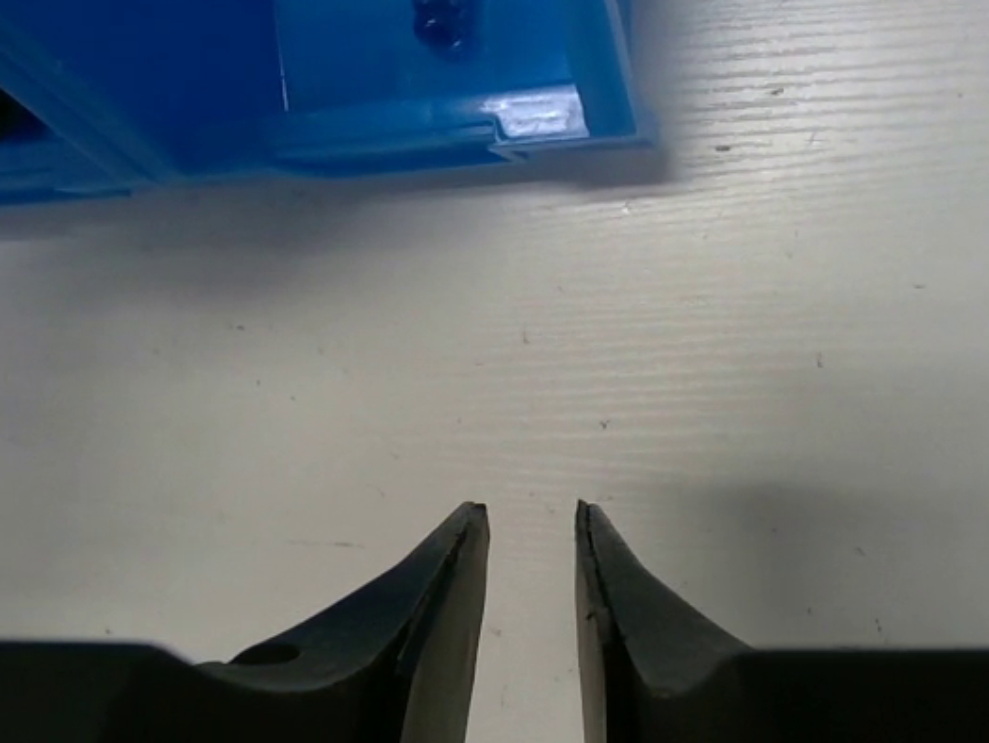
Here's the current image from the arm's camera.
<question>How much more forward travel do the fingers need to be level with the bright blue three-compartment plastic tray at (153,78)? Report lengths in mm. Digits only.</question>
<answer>130</answer>
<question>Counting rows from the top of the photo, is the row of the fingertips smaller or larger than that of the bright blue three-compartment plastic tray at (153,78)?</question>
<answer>larger</answer>
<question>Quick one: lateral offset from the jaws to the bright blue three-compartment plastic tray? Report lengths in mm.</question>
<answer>112 left</answer>
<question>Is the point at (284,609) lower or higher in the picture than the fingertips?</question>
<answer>lower</answer>
